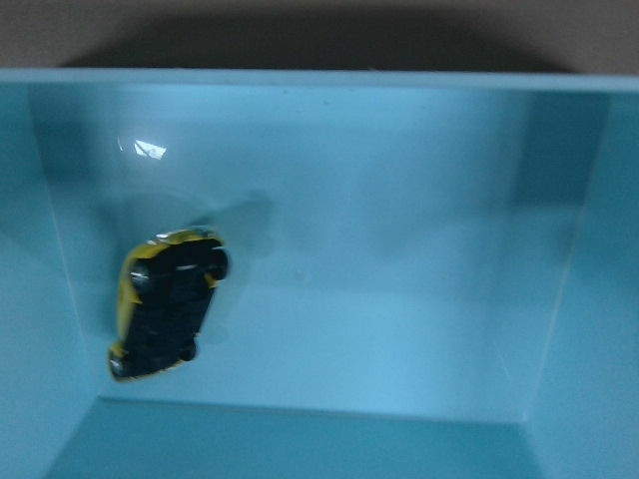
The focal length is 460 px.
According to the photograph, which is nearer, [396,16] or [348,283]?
[396,16]

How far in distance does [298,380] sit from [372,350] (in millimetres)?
56

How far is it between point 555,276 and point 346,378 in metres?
0.145

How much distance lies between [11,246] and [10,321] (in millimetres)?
41

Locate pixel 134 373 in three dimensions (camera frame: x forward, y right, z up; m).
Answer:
(0.265, -0.107, -0.078)

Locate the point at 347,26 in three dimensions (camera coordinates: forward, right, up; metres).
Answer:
(0.228, 0.014, 0.105)

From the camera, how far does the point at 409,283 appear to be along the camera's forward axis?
0.275 meters

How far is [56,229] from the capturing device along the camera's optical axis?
0.914 feet

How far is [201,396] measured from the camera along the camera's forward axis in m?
0.323

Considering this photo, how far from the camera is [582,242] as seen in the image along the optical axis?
0.253m

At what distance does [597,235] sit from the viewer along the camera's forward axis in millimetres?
244

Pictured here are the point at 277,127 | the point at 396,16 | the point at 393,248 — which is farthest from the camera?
the point at 393,248

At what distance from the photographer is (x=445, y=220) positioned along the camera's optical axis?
0.258 metres

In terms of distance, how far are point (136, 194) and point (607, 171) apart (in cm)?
25.6

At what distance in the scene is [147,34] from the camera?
237 millimetres

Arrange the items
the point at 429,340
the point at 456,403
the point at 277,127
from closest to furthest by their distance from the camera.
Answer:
the point at 277,127, the point at 429,340, the point at 456,403

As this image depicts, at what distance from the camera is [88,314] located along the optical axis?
0.988 feet

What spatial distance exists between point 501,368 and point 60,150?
298mm

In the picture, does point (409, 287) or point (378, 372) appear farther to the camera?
point (378, 372)

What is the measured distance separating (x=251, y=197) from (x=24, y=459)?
0.201 meters

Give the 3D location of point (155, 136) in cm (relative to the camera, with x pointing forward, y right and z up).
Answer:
(25.4, -9.1, 5.6)

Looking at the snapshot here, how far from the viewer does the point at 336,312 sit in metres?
0.287

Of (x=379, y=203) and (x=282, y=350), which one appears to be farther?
(x=282, y=350)
